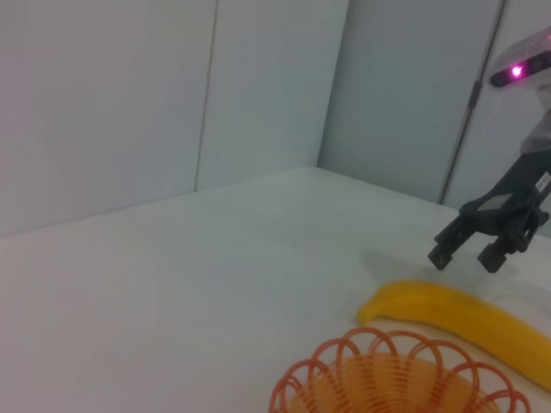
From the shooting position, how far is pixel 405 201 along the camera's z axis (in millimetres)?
919

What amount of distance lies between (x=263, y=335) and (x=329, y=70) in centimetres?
69.5

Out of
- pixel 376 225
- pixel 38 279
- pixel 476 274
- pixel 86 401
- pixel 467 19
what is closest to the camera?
pixel 86 401

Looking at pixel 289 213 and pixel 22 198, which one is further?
pixel 289 213

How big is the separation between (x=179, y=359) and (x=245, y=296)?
0.388 ft

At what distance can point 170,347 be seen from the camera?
15.55 inches

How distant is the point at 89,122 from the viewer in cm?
56.2

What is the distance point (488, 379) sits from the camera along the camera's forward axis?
1.403 feet

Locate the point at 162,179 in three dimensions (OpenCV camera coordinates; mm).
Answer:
(-141, -39, 689)

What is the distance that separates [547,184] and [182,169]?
17.32 inches

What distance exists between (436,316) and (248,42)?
47.0cm

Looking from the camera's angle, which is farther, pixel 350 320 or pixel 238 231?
pixel 238 231

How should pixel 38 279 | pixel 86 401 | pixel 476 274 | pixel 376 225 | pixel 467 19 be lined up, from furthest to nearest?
pixel 467 19
pixel 376 225
pixel 476 274
pixel 38 279
pixel 86 401

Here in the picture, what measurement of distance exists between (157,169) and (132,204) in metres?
0.06

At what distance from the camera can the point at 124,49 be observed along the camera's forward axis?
0.57 m

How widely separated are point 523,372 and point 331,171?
648 millimetres

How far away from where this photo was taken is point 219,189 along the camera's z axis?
2.611ft

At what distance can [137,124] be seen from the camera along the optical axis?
62.1 cm

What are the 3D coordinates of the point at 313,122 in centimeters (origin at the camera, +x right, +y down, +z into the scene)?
(8.6, -16.8, 101.9)

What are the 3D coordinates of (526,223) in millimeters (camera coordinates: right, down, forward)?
(253, 14, 523)

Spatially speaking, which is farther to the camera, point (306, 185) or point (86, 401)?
point (306, 185)

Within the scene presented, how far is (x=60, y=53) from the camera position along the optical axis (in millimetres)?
508

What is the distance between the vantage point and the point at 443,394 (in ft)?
1.07
